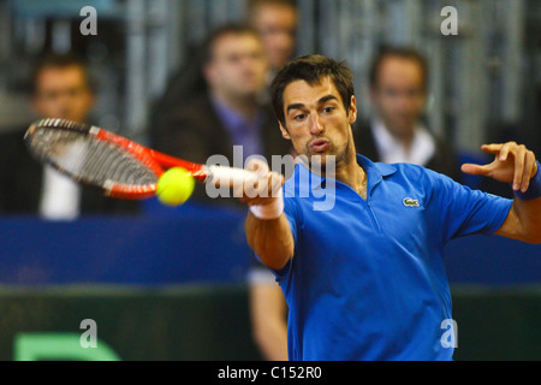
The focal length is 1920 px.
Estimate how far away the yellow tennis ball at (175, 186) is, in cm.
501.2
